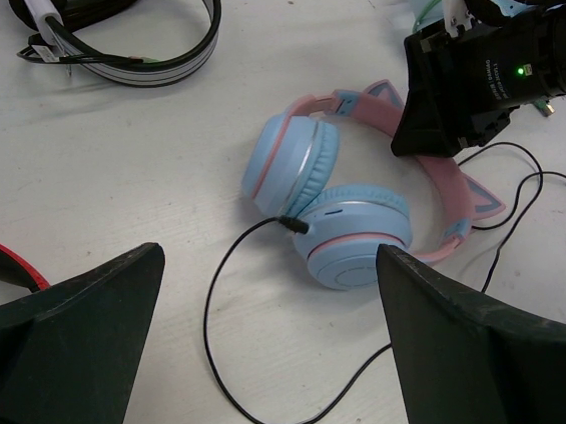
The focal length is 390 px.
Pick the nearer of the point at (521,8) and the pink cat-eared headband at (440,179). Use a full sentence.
The point at (521,8) and the pink cat-eared headband at (440,179) differ in depth, and the closer of them is the point at (521,8).
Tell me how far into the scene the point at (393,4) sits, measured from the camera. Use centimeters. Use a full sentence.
The point at (393,4) sits 50.6 cm from the camera.
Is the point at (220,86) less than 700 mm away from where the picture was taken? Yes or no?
Yes.
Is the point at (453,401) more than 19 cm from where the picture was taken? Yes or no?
No.
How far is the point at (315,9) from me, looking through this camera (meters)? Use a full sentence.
The range from the camera to the point at (315,9) is 0.461 m.
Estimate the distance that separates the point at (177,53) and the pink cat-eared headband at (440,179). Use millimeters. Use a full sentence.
The distance separating the point at (177,53) and the pink cat-eared headband at (440,179) is roughly 279 mm.
